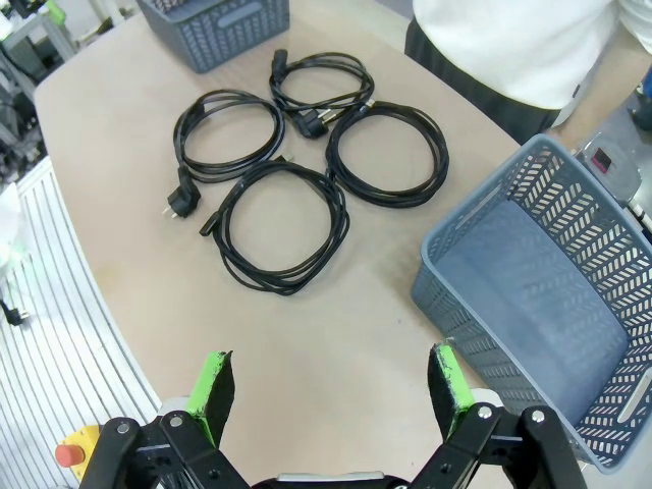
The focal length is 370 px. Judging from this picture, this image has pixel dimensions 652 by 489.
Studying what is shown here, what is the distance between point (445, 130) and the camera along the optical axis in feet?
1.64

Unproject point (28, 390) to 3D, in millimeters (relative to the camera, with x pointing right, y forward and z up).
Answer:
(-582, 508, -271)

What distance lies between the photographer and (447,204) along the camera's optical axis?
17.91 inches

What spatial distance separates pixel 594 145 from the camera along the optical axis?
104.7 centimetres

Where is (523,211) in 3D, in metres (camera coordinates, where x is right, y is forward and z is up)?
(0.264, 0.444, 0.054)

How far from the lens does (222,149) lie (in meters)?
0.50

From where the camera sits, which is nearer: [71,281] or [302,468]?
[302,468]

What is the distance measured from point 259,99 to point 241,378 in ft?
1.26

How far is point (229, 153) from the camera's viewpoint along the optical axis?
0.50 meters

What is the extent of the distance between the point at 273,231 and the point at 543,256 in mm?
349

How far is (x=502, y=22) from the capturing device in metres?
0.41

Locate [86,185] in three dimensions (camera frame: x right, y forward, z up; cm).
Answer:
(-38.3, 49.3, 10.5)

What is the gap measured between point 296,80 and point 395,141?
193 mm

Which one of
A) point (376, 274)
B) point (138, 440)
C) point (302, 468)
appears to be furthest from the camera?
point (376, 274)

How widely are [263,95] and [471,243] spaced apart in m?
0.38

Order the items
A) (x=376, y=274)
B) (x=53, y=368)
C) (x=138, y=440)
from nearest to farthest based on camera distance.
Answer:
(x=138, y=440) < (x=376, y=274) < (x=53, y=368)

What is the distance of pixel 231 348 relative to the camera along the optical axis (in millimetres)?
400

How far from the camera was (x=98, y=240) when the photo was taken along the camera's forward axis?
457mm

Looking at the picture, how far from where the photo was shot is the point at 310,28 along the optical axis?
0.60 metres

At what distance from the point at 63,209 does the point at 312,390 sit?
25.90 inches

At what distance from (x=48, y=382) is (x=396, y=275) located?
2.122 feet
